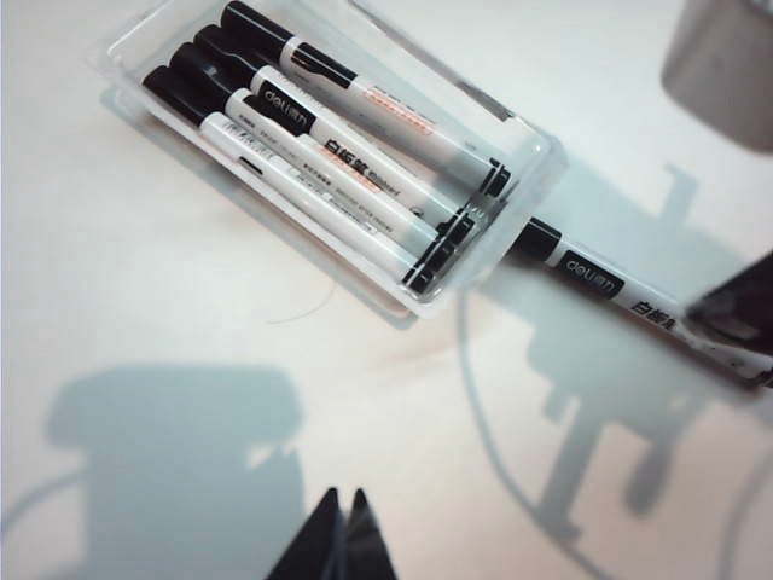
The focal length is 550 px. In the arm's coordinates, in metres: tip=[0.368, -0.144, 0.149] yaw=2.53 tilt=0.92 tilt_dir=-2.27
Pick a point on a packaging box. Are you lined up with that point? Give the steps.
Packaging box: at (533, 141)
Where the gripper would land if lowered straight down: (331, 519)
Error right in the image ~ 0.084 m
Error up in the image ~ 0.168 m
Image right, in the arm's axes = (cos(yaw), sin(yaw)) = (cos(2.53), sin(2.53)) = (-0.819, 0.574)
Image up, in the arm's axes = (-sin(yaw), cos(yaw)) = (-0.574, -0.819)
Move = error right * image right + error up * image up = 0.084 * (-0.819, 0.574) + 0.168 * (-0.574, -0.819) = (-0.165, -0.089) m
Goal = tip + move = (0.368, -0.144) + (-0.165, -0.089) = (0.203, -0.233) m
Length of the move = sqrt((-0.165)**2 + (-0.089)**2) = 0.187 m
Lined up (within 0.02 m)? 0.187 >= 0.02, so no
